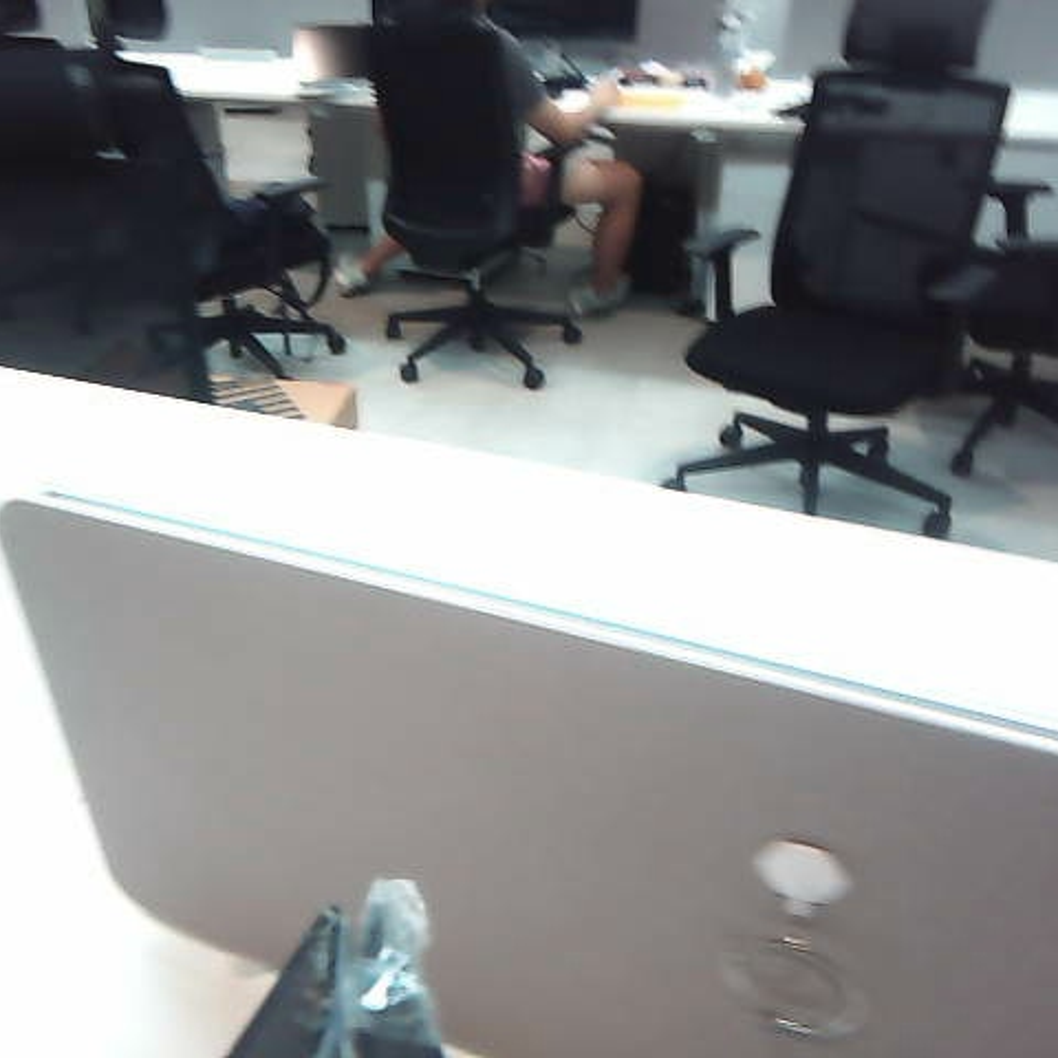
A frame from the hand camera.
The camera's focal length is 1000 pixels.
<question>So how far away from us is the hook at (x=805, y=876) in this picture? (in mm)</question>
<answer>409 mm.</answer>
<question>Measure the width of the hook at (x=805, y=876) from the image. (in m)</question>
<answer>roughly 0.036 m</answer>
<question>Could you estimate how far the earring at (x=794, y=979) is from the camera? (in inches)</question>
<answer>Roughly 17.6 in.</answer>
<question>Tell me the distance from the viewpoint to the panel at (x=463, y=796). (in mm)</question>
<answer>Close to 472 mm.</answer>
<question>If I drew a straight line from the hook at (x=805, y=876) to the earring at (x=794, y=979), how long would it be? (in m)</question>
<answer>About 0.072 m apart.</answer>
